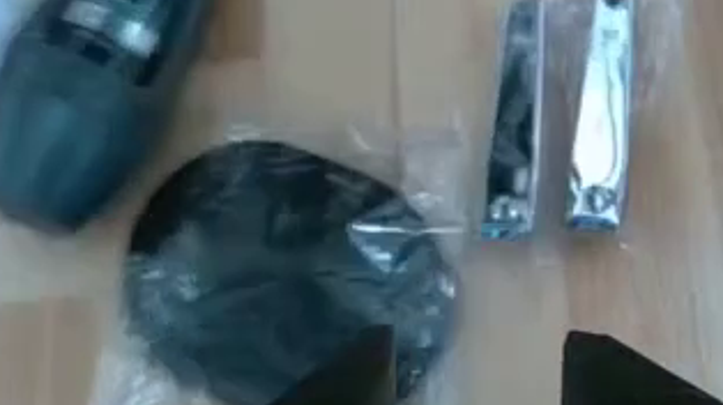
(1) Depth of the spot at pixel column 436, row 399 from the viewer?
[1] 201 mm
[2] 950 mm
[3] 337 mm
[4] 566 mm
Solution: 1
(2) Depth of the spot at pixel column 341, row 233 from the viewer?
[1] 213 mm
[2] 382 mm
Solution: 1
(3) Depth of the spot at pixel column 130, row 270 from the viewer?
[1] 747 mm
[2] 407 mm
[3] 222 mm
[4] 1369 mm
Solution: 3
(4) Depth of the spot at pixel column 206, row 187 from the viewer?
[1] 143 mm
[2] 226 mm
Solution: 2
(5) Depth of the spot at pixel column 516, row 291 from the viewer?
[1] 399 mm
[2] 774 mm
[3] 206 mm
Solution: 3
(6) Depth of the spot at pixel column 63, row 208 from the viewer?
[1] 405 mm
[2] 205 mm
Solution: 2
